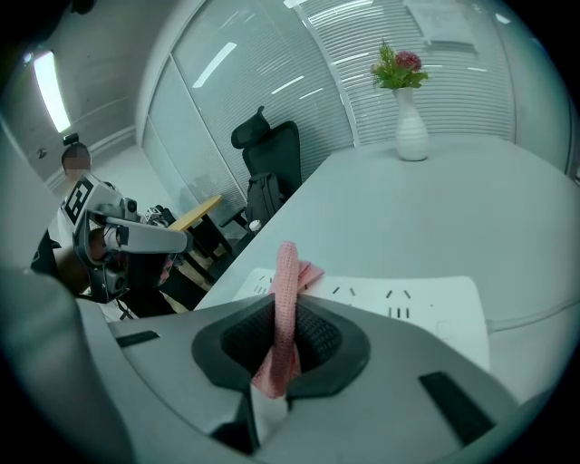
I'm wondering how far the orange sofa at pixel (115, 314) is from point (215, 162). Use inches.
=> I can't tell, because I don't see any orange sofa.
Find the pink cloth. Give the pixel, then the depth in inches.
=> (285, 298), 3.5 in
